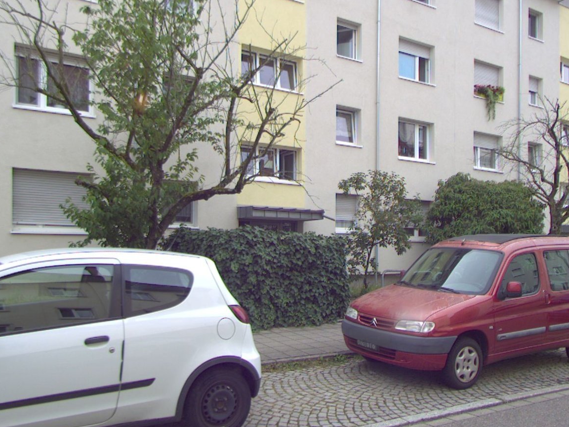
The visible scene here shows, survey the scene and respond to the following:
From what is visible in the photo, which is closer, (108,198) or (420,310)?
(420,310)

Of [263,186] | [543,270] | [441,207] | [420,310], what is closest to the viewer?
[420,310]

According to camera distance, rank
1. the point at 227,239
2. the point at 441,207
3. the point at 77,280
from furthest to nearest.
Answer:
the point at 441,207 → the point at 227,239 → the point at 77,280

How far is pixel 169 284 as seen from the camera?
14.8ft

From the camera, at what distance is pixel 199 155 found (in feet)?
44.1

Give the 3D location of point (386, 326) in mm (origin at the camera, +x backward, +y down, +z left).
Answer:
(-5545, 1247, -1175)

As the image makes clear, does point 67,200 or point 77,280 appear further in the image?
point 67,200

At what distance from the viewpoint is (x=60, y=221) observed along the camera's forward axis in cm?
1174

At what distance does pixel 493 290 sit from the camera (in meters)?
5.92

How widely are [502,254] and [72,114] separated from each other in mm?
8160

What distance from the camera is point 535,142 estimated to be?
21673 millimetres

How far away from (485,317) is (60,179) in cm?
1006

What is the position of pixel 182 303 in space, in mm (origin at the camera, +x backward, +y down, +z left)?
(-3835, 691, 818)

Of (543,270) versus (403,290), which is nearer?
(403,290)

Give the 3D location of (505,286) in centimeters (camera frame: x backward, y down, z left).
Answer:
(-583, 84, -264)

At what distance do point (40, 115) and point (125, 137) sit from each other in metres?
2.80

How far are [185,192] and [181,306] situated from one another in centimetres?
633

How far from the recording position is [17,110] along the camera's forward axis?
11192 mm

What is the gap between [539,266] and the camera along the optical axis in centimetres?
647

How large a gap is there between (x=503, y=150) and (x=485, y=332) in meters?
12.3

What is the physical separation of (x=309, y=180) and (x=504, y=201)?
20.2 feet

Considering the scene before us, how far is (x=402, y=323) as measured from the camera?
5540mm

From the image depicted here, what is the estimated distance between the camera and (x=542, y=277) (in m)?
6.49
